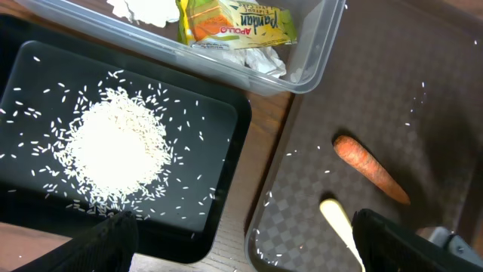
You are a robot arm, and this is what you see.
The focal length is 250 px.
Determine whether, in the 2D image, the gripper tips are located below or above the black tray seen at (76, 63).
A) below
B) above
A
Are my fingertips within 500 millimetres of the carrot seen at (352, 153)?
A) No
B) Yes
B
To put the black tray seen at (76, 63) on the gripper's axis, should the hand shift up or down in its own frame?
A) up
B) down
A
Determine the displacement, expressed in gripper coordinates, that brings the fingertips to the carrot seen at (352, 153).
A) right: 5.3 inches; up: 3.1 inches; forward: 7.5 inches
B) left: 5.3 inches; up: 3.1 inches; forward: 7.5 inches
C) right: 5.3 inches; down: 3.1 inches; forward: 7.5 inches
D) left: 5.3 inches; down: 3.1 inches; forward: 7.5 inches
C
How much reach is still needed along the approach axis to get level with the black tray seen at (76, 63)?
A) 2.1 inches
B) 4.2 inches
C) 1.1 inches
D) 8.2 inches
D
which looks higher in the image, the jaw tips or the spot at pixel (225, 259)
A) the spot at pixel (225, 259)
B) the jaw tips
B
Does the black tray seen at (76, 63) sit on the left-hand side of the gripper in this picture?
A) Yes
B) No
A
